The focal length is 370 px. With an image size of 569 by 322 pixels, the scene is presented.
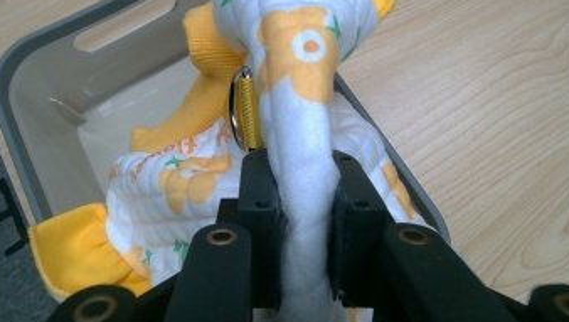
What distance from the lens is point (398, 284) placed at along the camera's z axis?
0.067 meters

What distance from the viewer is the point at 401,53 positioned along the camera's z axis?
1.073 feet

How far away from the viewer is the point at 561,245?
0.923 ft

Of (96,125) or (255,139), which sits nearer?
(255,139)

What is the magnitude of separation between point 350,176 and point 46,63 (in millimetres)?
256

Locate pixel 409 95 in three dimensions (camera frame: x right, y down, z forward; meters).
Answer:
(0.105, -0.056, 0.315)

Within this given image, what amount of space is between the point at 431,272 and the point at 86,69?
292 millimetres

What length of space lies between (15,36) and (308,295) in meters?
0.394

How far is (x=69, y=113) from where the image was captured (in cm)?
28.4

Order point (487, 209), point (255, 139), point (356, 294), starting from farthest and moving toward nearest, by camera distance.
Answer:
point (487, 209) → point (255, 139) → point (356, 294)

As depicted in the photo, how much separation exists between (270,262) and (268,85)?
0.145 feet

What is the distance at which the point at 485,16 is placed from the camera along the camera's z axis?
339 mm

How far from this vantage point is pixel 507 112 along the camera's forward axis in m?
0.311

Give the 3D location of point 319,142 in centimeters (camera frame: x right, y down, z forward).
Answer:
(0.8, -0.4, 8.9)

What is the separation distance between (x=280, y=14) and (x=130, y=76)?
9.79 inches

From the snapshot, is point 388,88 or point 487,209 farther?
point 388,88

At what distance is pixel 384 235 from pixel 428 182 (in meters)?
0.237

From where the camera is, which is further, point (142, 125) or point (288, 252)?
point (142, 125)

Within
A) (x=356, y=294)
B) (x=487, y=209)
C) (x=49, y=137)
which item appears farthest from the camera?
(x=487, y=209)

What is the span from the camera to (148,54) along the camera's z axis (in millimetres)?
298

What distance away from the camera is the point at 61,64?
10.12 inches

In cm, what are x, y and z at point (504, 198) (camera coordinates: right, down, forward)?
(16.8, 2.8, 29.1)

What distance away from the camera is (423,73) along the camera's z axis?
32.1 cm
